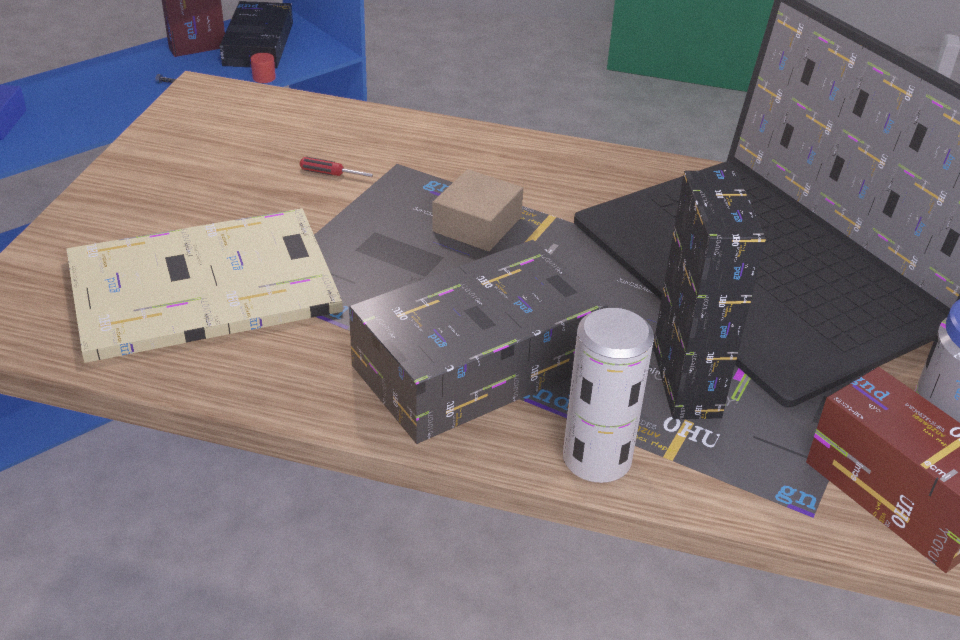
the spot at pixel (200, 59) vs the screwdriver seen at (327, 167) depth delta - 0.816 meters
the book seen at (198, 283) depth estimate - 1.005 meters
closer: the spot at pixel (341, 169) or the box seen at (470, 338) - The box seen at (470, 338)
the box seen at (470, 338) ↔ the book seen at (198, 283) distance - 0.277 meters
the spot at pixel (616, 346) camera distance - 0.774 meters
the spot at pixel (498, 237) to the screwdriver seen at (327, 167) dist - 0.204 meters
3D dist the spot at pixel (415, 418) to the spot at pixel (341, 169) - 0.385 meters
